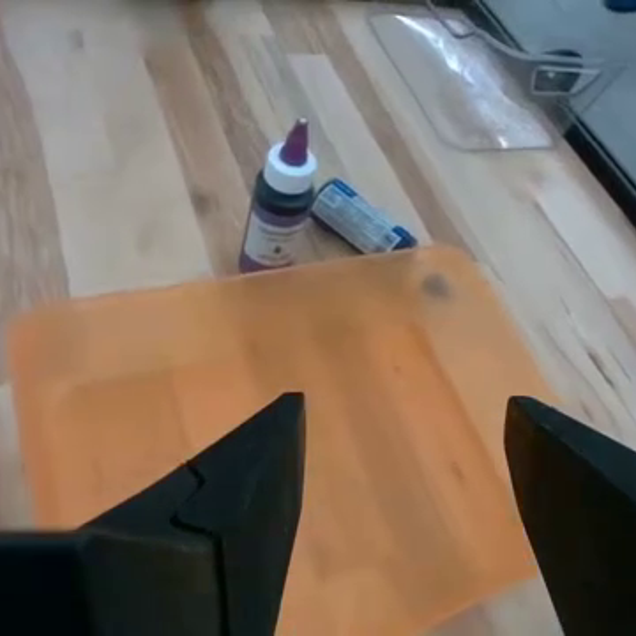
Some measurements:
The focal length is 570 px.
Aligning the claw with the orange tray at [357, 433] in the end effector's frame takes 0.008 m left and 0.127 m down.
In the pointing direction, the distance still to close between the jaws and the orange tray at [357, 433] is 0.201 m.
